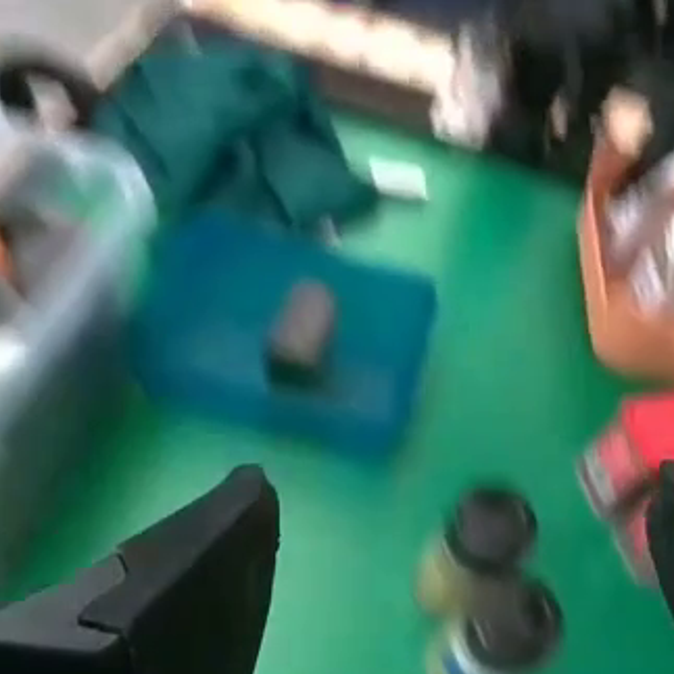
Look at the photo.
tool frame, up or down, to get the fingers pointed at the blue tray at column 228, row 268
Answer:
Down
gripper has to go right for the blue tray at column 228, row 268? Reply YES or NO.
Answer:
NO
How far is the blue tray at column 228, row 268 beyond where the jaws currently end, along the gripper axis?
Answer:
About 40.0 centimeters
